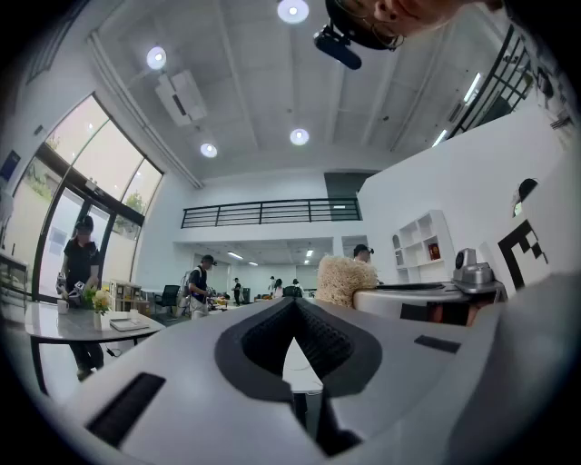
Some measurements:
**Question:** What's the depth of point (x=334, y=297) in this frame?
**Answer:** Its depth is about 13.7cm.

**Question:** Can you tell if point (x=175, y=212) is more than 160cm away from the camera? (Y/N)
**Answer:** Y

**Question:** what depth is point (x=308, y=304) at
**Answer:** I'd estimate 9.5cm.

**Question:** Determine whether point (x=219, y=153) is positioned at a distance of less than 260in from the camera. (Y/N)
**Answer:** Y

